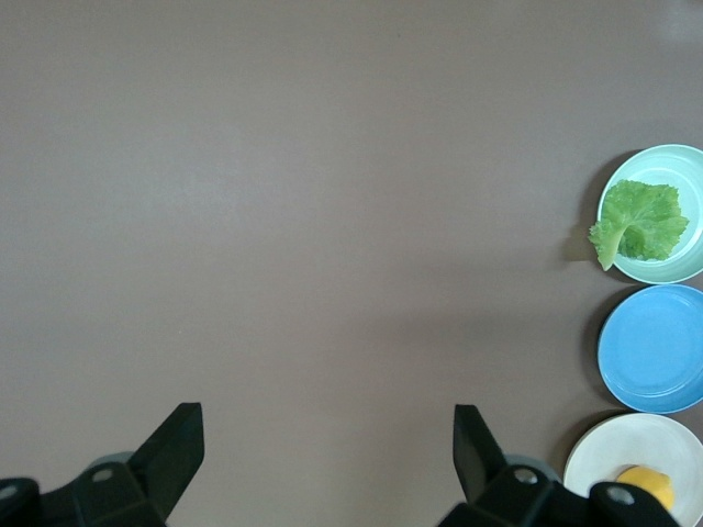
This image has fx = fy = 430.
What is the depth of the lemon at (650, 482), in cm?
63.3
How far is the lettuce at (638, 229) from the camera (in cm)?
62.9
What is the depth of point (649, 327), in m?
0.640
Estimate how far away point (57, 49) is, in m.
0.589
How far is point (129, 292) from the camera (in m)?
0.629
